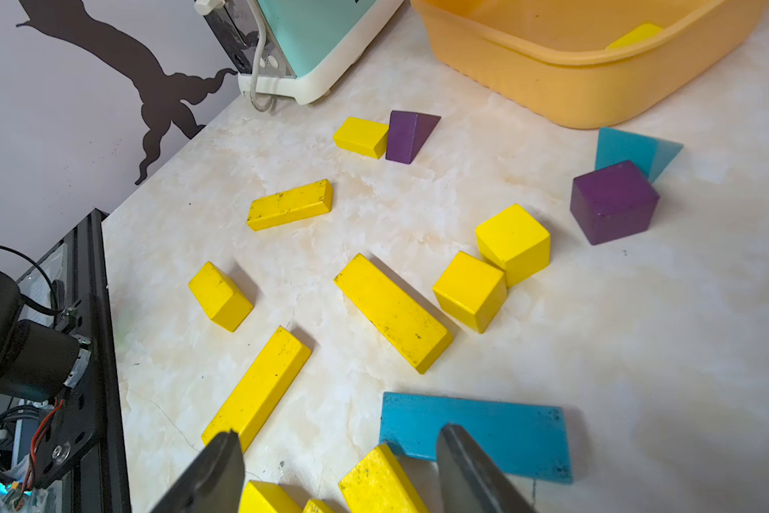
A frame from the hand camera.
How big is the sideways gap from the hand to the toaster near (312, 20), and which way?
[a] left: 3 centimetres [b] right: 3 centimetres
a
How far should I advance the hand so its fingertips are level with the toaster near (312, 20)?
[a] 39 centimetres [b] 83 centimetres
a
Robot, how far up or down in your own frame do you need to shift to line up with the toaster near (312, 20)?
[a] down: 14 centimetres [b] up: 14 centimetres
b
